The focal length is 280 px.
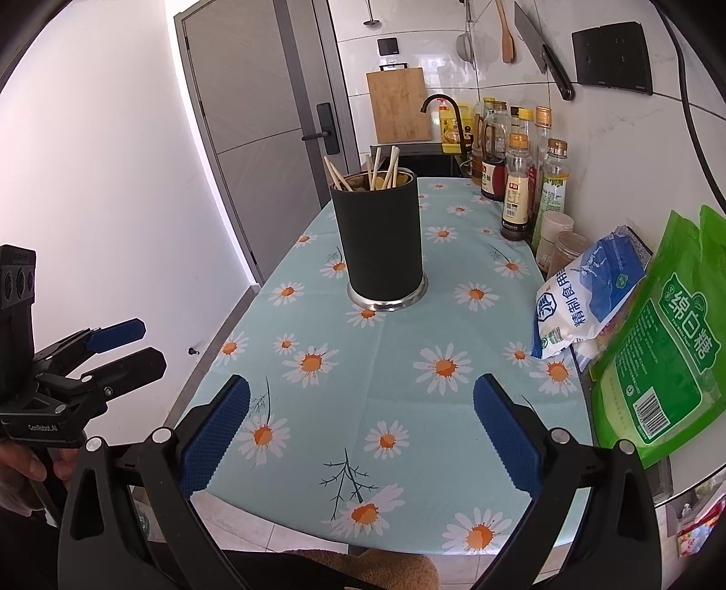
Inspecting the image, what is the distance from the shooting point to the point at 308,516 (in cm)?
18.9

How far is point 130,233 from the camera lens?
1.014 metres

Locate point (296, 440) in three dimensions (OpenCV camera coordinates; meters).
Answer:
(-0.065, 0.141, 0.254)

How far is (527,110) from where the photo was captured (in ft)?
1.203

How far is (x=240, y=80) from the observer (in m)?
1.040

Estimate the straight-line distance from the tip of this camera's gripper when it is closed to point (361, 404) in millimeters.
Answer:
164

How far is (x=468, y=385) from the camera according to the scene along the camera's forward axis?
0.886 ft

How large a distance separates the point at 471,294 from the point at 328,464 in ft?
0.948

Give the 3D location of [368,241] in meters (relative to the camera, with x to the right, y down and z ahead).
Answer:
(0.010, -0.070, 0.323)

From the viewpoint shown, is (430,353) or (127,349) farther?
(127,349)

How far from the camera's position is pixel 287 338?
0.370 m

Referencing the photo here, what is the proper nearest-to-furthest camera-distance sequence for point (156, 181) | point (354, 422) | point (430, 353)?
point (354, 422) < point (430, 353) < point (156, 181)

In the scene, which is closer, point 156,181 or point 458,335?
point 458,335

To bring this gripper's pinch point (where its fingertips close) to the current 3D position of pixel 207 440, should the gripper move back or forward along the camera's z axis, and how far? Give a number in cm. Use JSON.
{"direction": "back", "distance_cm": 5.6}

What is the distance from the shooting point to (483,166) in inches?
23.41

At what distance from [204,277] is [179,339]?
0.423m

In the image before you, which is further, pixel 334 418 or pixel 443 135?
pixel 443 135

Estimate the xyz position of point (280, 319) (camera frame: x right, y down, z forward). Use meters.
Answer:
(-0.118, 0.027, 0.402)

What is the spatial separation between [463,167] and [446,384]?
870 millimetres

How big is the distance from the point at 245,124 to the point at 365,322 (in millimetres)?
1478

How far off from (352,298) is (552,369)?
287mm

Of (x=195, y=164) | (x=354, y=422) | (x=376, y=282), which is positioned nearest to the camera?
(x=354, y=422)

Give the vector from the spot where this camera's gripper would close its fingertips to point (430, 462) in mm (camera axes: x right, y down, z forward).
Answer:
(62, 109, 87)

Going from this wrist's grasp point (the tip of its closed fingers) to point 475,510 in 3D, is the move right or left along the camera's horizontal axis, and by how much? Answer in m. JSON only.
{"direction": "right", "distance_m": 0.096}

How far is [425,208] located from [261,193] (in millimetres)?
1245

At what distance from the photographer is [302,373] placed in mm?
320

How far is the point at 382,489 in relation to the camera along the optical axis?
0.204m
